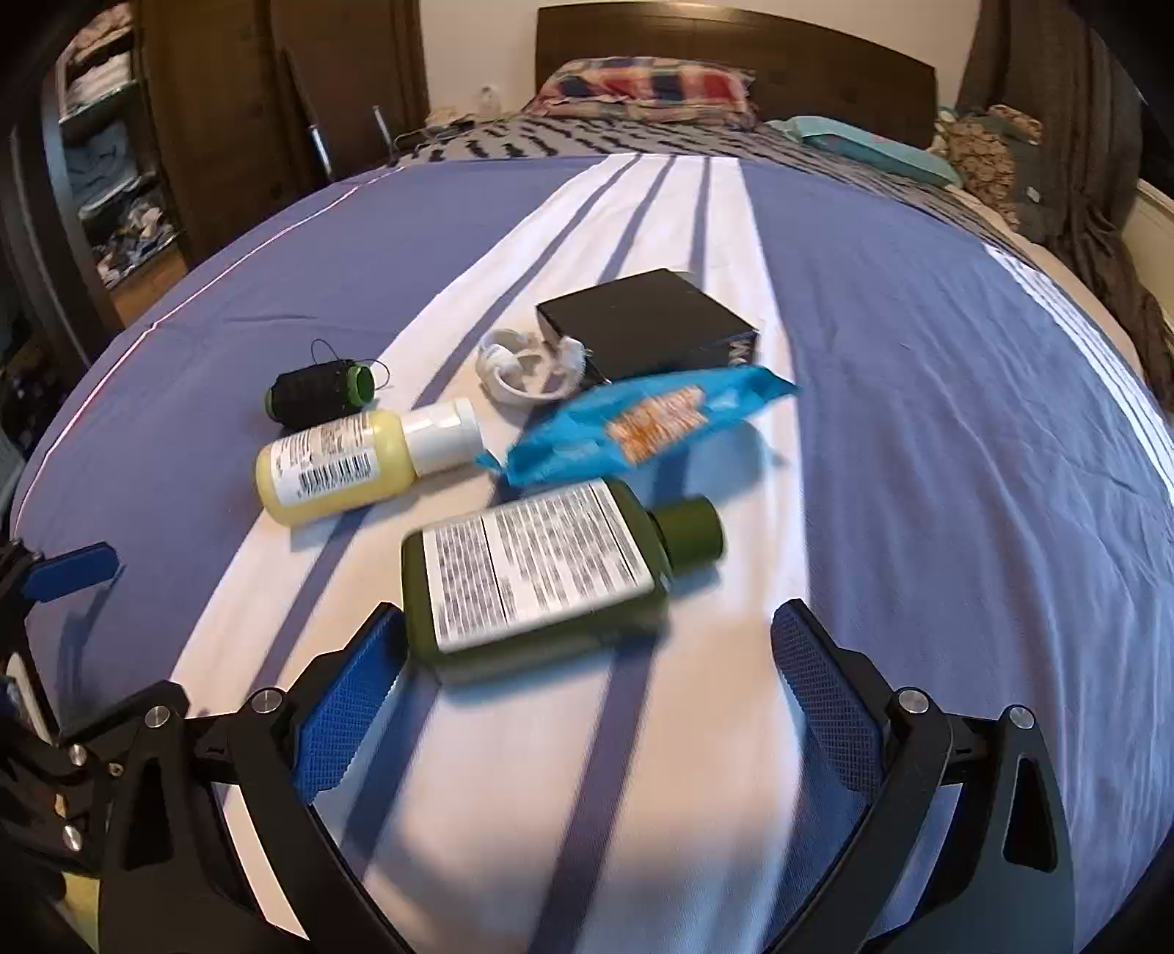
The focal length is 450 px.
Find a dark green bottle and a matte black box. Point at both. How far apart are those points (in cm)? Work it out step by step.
Dark green bottle: at (569, 571), depth ≈ 10.2 cm
Matte black box: at (650, 323), depth ≈ 17.2 cm
Gap across the image ≈ 8.9 cm
Depth gap = 17.2 − 10.2 = 7.0 cm
Straight-line distance = √(gap across the image² + depth gap²) = √(8.9² + 7.0²) = 11.3 cm
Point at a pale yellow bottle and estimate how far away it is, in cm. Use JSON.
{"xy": [352, 461], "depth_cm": 13.1}
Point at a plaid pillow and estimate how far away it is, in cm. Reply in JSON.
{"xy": [690, 100], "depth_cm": 89.5}
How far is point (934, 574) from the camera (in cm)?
11.4
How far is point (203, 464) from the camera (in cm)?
16.9
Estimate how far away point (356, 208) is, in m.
0.454
